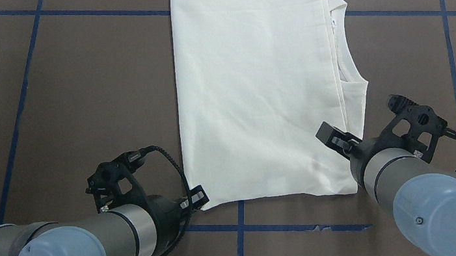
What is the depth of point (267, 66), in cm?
85.3
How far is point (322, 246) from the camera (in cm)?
75.1
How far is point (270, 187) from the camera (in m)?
0.765
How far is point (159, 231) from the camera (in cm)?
56.7
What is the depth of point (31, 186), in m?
0.779
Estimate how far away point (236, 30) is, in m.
0.870
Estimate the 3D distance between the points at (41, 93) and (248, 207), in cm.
42.8
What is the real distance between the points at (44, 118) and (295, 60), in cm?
47.0
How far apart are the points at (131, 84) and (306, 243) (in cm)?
42.0
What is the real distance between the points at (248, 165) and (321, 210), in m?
0.145
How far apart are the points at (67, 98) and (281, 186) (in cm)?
42.0
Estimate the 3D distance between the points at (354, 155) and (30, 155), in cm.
55.5
